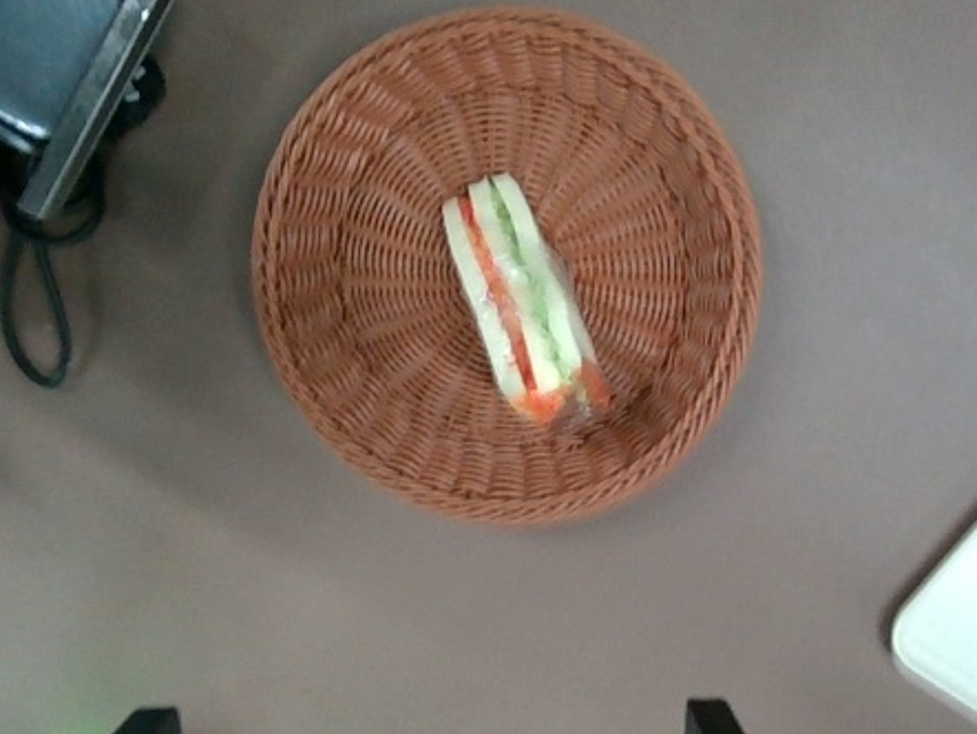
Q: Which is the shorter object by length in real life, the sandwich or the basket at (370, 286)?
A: sandwich
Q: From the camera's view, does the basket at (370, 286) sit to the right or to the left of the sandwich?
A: left
